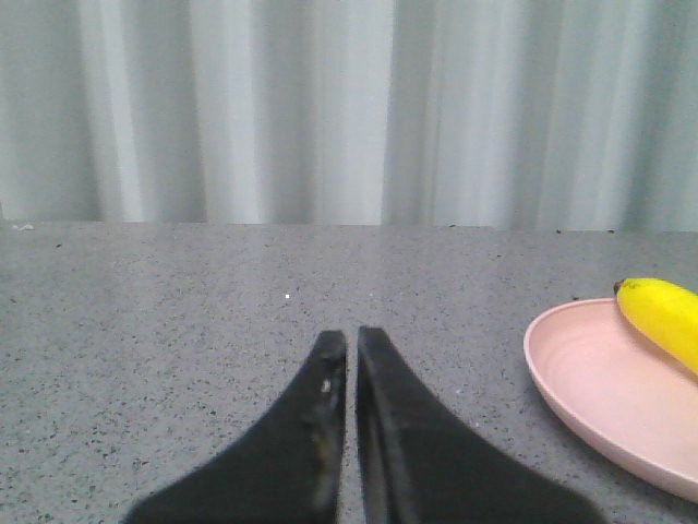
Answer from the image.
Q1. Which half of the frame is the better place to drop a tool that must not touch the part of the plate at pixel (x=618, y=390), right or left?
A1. left

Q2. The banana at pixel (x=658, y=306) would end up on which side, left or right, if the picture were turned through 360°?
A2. right

